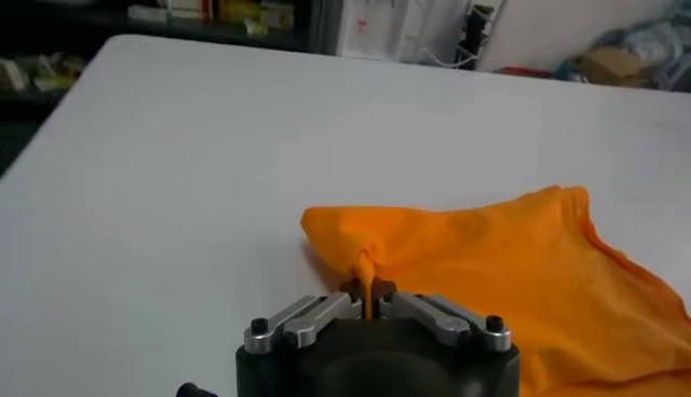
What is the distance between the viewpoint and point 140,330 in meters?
0.207

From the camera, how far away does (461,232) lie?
0.958 ft

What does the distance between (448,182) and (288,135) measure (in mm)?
177

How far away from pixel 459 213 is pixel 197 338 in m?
0.216

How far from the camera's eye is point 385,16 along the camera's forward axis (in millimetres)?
1439

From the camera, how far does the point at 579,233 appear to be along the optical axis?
1.061 ft

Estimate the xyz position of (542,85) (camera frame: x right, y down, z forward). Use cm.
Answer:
(35.5, -21.3, 64.5)

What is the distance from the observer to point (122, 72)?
0.412m

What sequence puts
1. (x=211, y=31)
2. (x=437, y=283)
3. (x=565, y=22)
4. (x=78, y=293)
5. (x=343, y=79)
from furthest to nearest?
(x=565, y=22) → (x=211, y=31) → (x=343, y=79) → (x=437, y=283) → (x=78, y=293)

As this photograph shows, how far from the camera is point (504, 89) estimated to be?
0.596 m

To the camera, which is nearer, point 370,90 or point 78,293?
point 78,293

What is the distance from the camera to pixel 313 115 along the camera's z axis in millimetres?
420

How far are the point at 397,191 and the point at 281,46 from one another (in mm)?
1359

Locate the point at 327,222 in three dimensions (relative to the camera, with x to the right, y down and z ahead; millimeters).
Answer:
(-16, 16, 270)

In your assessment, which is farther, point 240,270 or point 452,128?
point 452,128

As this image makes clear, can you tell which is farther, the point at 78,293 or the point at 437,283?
the point at 437,283

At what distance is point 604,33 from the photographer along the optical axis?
2.126 meters

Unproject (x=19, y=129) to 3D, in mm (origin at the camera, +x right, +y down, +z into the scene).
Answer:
(-1444, -315, 1542)

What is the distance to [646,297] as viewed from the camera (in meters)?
0.287

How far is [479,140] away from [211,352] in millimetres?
383

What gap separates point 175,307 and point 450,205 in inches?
9.81

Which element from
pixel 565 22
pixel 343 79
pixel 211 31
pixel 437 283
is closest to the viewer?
pixel 437 283

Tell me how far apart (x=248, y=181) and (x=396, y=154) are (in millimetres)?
164
